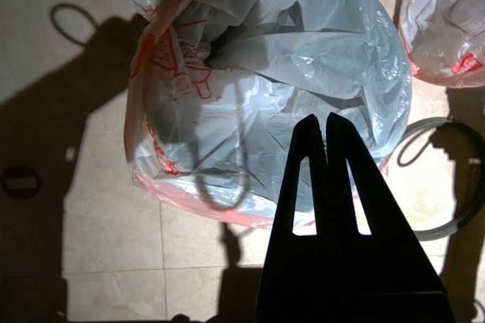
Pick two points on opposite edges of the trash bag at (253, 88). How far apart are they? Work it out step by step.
Real size ~ 26.2 cm
Edges: (129, 88), (410, 89)
Apparent size = sqrt((410 - 129)**2 + (89 - 88)**2) = 281 px
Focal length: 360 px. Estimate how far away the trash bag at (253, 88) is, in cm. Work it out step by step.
Distance = focal length * real size / apparent size = 360 * 26.2 / 281 = 33.6 cm
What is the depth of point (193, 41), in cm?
32.7
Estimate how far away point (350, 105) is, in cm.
38.3
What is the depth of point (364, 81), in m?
0.363
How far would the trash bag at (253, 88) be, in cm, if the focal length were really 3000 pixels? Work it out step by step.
Distance = focal length * real size / apparent size = 3000 * 26.2 / 281 = 279.7 cm
